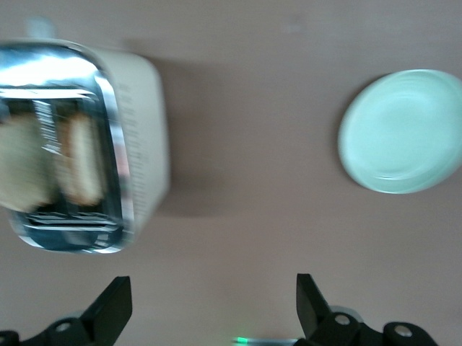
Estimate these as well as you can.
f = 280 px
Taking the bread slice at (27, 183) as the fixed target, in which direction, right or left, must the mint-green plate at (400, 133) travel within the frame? left
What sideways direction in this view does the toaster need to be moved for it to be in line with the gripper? right
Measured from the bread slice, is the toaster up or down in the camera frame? up
